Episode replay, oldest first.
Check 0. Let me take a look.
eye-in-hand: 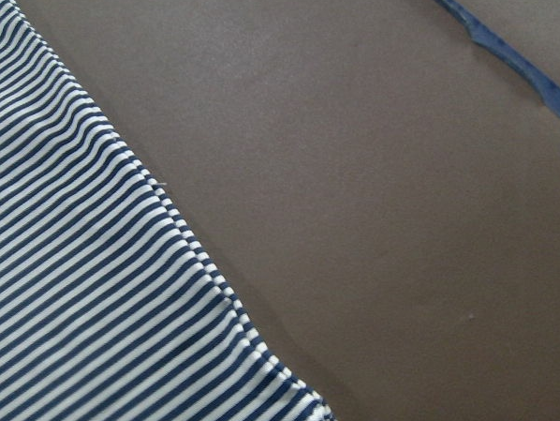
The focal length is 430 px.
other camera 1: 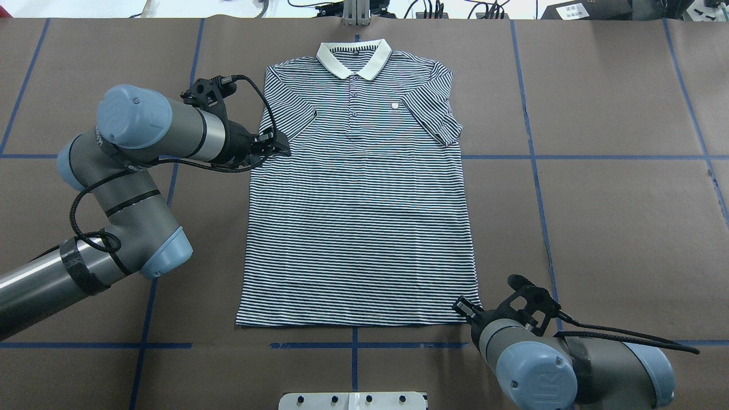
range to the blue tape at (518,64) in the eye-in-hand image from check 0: 187 millimetres
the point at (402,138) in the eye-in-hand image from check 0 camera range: 186 millimetres
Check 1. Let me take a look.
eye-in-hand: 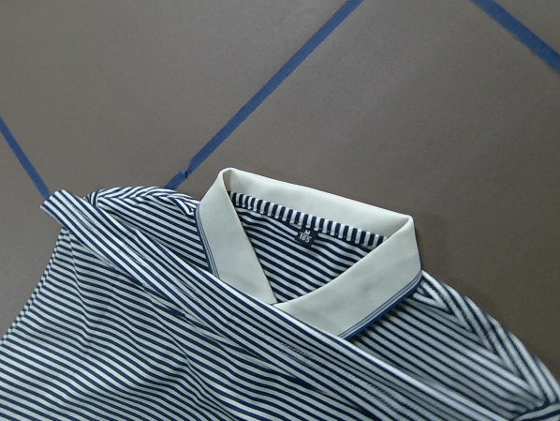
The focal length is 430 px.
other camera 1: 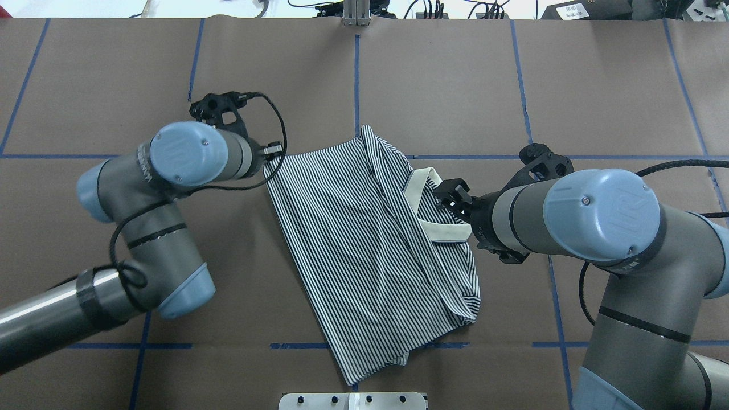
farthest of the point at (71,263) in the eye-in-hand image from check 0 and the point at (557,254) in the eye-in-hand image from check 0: The point at (71,263) in the eye-in-hand image from check 0
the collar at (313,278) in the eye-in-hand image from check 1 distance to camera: 337 millimetres
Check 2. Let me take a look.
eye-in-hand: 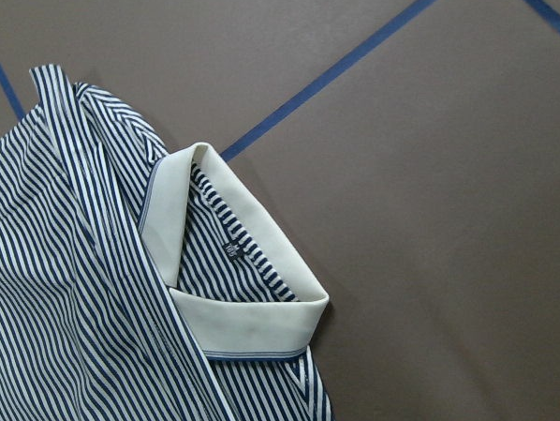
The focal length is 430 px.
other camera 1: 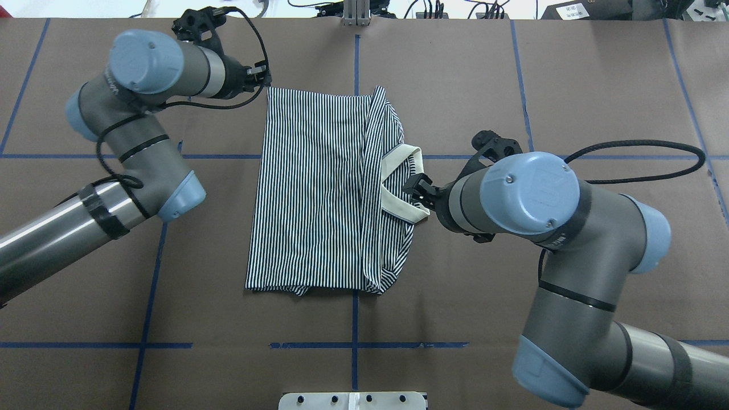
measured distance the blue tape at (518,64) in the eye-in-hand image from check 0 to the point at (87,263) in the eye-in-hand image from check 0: 208 millimetres
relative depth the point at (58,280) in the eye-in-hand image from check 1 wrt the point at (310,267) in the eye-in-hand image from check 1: 72 millimetres
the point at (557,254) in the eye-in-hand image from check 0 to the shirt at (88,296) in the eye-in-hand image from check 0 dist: 190 millimetres
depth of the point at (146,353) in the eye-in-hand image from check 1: 366 millimetres
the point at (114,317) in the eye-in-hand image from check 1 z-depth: 380 millimetres
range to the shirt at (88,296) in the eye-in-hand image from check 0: 187 millimetres
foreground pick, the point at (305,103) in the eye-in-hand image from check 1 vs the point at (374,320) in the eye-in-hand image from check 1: The point at (374,320) in the eye-in-hand image from check 1
